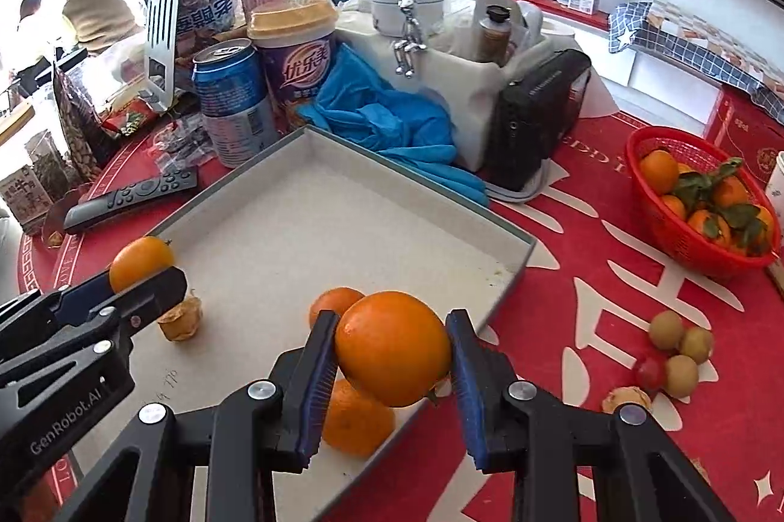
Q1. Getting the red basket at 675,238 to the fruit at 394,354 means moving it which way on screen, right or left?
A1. left

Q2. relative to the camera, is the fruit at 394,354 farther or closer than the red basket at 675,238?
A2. closer

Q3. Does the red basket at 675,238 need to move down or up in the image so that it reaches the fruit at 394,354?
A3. down

